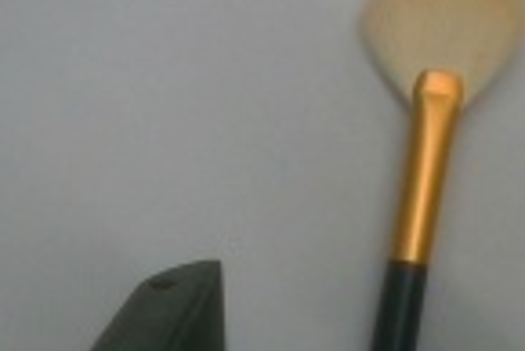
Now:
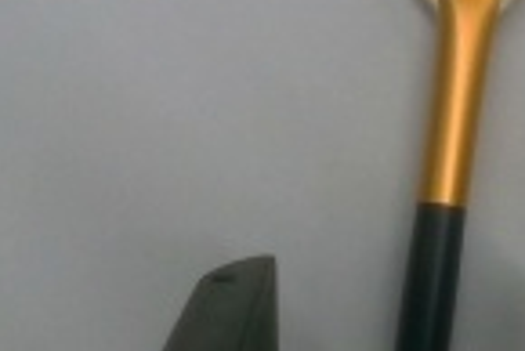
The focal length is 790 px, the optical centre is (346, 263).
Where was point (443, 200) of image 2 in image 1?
[409, 259]
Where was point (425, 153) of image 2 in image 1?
[396, 221]
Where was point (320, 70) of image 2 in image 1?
[309, 147]
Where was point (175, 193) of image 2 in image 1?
[177, 244]
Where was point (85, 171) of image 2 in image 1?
[98, 221]
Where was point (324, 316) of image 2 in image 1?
out of view
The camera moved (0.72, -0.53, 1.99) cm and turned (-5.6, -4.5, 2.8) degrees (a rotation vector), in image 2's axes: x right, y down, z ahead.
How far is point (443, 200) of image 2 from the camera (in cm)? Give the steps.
In image 1: (409, 259)
Lens distortion: small
Corrected for the turn = (409, 259) rotated by (5.6, 4.5, -2.8) degrees = (470, 176)
Parallax in x = 470 − 443 = 27 px
Pixels from centre = 470 − 346 = 124 px
Depth = (focal length × move right − pixels from centre × move ahead) / parallax = (790 × 0.72 − 124 × 1.99) / 27 = (568.8 − 246.76) / 27 = 322.04 / 27 = 11.9 cm
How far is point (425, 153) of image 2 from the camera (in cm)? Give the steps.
In image 1: (396, 221)
Lens distortion: small
Corrected for the turn = (396, 221) rotated by (5.6, 4.5, -2.8) degrees = (456, 138)
Parallax in x = 456 − 425 = 31 px
Pixels from centre = 456 − 346 = 110 px
Depth = (focal length × move right − pixels from centre × move ahead) / parallax = (790 × 0.72 − 110 × 1.99) / 31 = (568.8 − 218.9) / 31 = 349.9 / 31 = 11.3 cm
